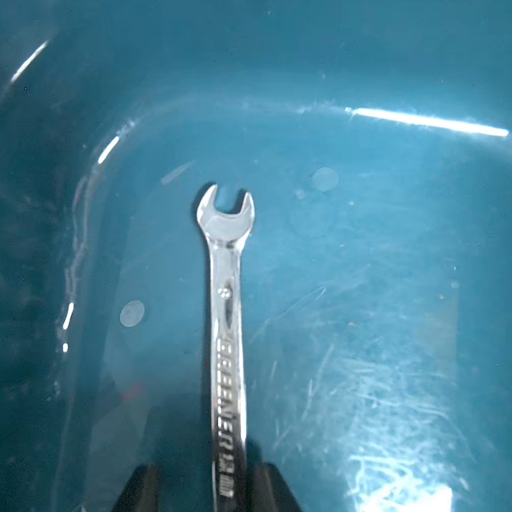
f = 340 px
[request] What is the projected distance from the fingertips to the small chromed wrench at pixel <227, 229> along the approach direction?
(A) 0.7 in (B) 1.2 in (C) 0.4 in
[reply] (B)
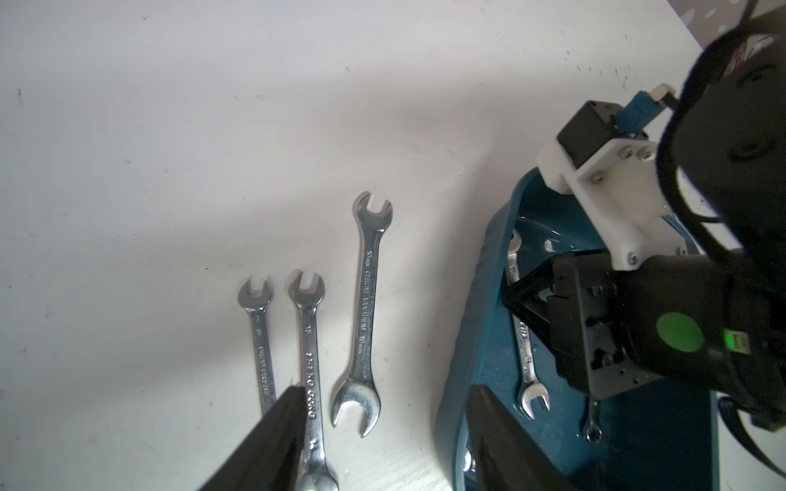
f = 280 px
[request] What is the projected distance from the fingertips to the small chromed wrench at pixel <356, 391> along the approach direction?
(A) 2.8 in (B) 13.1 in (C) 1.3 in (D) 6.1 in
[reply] (A)
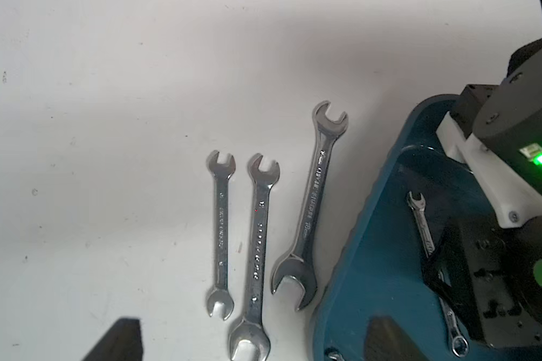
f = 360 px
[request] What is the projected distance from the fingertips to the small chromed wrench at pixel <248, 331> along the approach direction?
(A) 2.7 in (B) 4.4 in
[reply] (B)
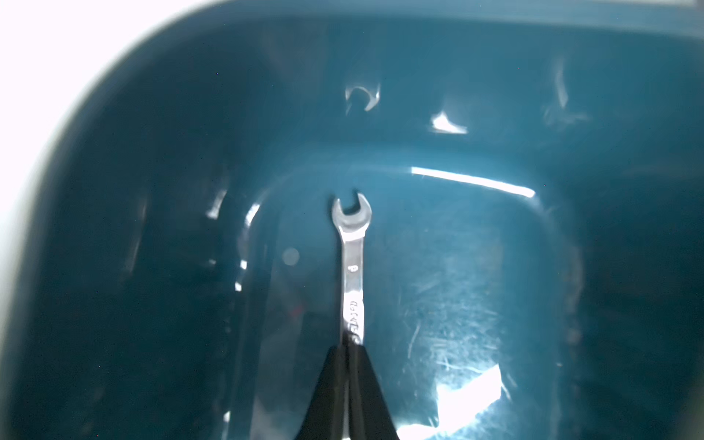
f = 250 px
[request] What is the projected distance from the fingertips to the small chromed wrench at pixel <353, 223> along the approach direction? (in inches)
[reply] 0.8 in
